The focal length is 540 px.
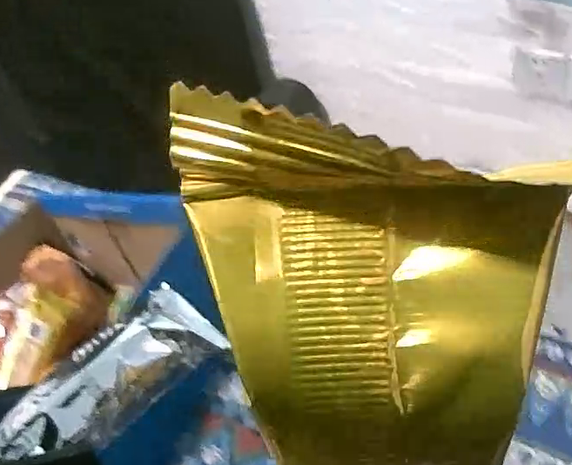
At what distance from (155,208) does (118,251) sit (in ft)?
0.32

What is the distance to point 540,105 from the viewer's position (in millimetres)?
791

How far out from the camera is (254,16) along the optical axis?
1.01m

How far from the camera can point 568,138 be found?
0.79 m

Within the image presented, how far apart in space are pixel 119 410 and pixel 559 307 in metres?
0.78

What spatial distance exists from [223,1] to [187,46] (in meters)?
0.11

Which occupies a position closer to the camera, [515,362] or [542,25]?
[515,362]

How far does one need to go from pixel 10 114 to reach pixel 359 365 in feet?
2.73

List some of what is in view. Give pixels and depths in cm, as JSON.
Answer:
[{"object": "box", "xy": [5, 275], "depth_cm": 46.4}, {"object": "gold packet", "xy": [388, 336], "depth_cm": 5.8}, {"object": "silver packet", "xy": [110, 380], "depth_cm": 18.3}]

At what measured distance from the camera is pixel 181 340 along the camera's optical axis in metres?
0.20

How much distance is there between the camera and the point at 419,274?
5.6 cm

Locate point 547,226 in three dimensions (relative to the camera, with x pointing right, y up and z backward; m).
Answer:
(0.028, 0.001, -0.053)

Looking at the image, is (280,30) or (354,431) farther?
(280,30)

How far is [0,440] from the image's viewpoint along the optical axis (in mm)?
165

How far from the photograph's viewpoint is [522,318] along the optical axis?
2.17 inches

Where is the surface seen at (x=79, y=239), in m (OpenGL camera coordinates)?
(-0.205, 0.000, -0.507)

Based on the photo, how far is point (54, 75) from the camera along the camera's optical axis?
743 millimetres

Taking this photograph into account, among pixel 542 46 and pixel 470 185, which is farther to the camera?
pixel 542 46
